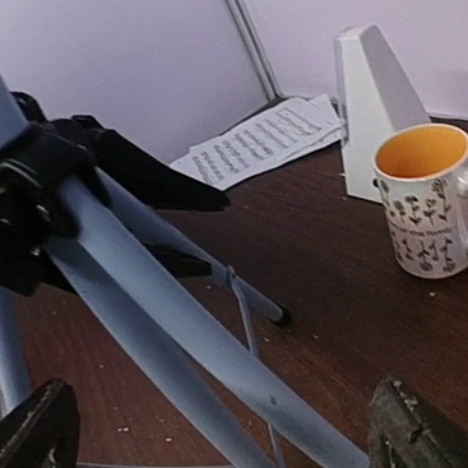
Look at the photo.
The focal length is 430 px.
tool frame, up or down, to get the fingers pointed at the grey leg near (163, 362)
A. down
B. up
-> A
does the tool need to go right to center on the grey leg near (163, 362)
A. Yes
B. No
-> B
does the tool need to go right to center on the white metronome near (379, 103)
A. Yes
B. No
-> A
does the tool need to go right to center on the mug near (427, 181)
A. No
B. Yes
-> B
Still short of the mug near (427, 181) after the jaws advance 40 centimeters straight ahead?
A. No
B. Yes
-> A
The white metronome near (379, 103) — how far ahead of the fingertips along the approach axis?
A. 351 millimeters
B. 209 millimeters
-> A
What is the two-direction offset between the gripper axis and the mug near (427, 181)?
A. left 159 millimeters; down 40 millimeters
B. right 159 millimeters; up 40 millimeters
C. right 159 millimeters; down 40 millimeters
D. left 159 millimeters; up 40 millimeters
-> C
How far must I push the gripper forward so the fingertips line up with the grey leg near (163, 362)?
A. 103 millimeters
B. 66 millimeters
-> B
